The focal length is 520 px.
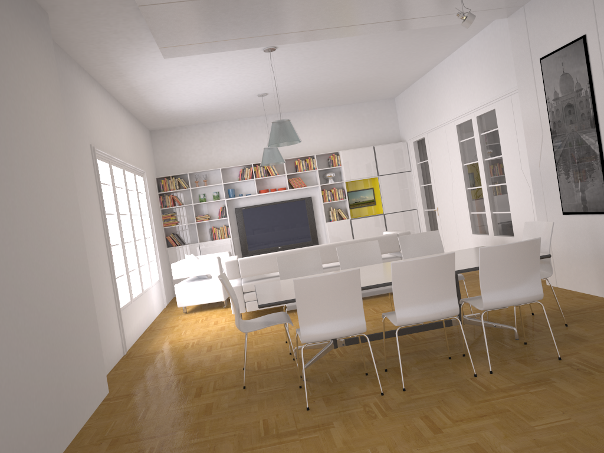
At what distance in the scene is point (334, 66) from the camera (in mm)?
8115

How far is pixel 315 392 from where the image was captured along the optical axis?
3976mm

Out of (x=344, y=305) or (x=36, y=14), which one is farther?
(x=36, y=14)

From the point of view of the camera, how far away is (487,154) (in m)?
7.90

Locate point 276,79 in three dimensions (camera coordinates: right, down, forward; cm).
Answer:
(-40, -218, 841)

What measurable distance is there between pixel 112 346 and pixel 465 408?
157 inches

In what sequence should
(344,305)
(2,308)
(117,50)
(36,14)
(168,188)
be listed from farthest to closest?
(168,188) → (117,50) → (36,14) → (344,305) → (2,308)

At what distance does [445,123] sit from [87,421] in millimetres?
7273

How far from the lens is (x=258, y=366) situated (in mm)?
4889

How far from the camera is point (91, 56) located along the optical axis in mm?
6023

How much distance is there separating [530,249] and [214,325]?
4.54 m

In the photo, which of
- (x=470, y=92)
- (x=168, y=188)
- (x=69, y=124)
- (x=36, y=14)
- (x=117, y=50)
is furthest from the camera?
(x=168, y=188)

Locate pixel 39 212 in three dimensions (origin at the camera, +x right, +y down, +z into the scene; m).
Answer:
(-1.92, -0.02, 3.82)

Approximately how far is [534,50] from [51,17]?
5110 millimetres

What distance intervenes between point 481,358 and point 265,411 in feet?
5.76

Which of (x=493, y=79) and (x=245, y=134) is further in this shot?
(x=245, y=134)

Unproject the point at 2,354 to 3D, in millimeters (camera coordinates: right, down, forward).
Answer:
(-1692, 782, 2950)

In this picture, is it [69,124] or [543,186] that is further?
[543,186]

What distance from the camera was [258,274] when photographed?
710cm

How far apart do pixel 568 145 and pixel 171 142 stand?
7.88 metres

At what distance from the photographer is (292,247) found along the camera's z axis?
11.2 m

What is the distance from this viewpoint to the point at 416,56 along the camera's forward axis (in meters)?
8.29

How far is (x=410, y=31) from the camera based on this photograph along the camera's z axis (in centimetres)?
695
